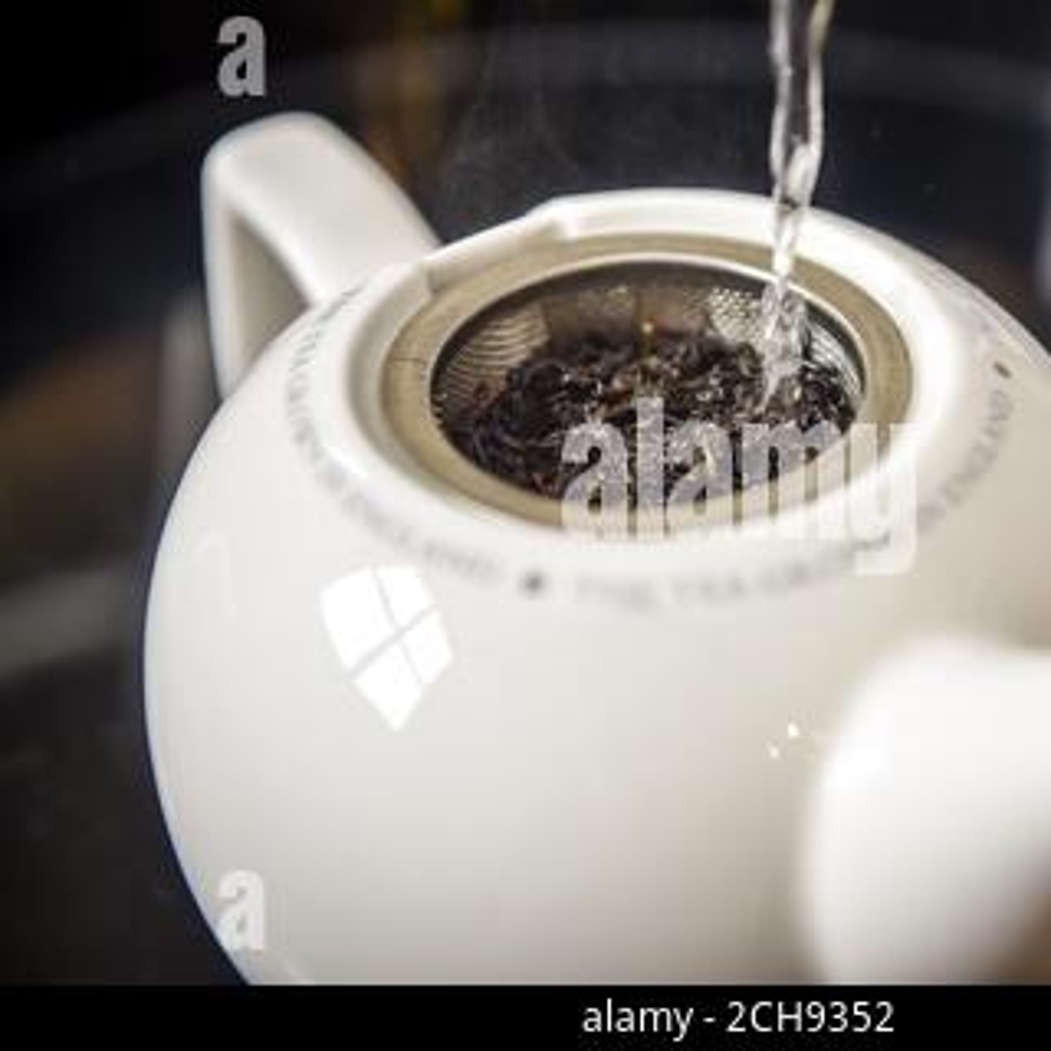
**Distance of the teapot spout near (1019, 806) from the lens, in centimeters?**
32.8 cm

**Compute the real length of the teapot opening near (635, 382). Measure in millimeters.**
75 mm

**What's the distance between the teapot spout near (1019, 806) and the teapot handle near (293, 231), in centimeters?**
17.3 cm

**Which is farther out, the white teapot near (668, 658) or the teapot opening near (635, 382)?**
The teapot opening

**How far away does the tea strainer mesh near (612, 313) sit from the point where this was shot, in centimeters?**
40.3 cm

